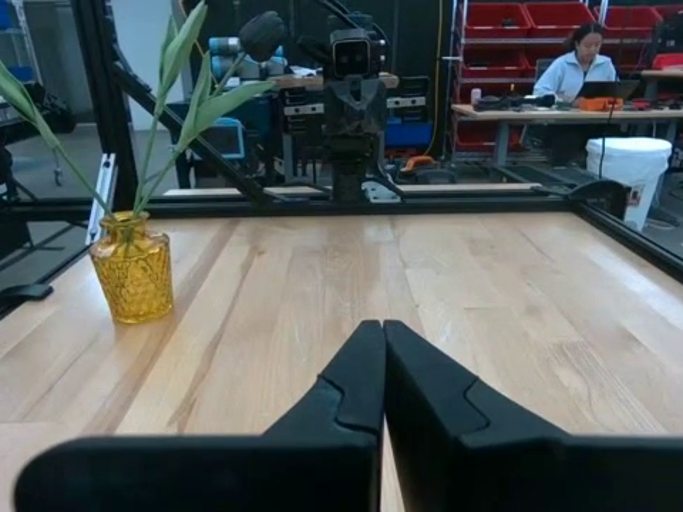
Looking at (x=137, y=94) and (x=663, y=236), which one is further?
(x=663, y=236)

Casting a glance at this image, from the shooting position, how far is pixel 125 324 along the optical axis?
0.45 meters

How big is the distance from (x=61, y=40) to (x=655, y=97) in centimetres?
520.7

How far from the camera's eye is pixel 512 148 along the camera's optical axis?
340.5cm

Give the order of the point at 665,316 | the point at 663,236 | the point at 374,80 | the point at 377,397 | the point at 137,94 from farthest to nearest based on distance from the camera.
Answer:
the point at 663,236 > the point at 137,94 > the point at 374,80 > the point at 665,316 > the point at 377,397

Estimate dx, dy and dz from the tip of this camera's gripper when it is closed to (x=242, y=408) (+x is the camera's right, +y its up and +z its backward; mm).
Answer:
(-83, -93, -226)

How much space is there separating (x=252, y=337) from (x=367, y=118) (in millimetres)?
277

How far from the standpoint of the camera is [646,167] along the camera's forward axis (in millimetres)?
2554

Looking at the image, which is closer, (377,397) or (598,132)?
(377,397)

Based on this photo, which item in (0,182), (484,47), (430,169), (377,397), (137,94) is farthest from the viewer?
(484,47)

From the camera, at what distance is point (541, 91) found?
127.57 inches

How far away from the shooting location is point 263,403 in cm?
34.1

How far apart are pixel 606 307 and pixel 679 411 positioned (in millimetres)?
151

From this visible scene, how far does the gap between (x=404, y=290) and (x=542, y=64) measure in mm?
3973

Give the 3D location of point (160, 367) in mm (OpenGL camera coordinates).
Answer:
(-152, -93, -382)

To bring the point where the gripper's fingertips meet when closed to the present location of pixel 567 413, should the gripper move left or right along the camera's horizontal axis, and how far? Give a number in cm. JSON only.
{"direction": "right", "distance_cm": 15.0}

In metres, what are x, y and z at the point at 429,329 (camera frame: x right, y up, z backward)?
(0.082, -0.068, -0.429)

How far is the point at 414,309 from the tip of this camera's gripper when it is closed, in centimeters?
36.1

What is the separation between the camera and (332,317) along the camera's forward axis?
45.2 centimetres

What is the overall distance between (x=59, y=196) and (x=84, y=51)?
0.910 feet

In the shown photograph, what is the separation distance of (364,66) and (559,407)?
1.417 ft

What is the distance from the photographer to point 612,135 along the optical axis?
304.5 cm

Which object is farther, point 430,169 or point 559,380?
point 430,169

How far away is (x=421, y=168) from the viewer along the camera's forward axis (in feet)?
7.51

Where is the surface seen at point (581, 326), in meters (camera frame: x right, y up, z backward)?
(0.224, -0.066, -0.426)

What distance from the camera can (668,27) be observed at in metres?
3.74

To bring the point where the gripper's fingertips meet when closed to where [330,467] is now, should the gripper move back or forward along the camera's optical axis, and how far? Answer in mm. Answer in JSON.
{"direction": "back", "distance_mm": 75}
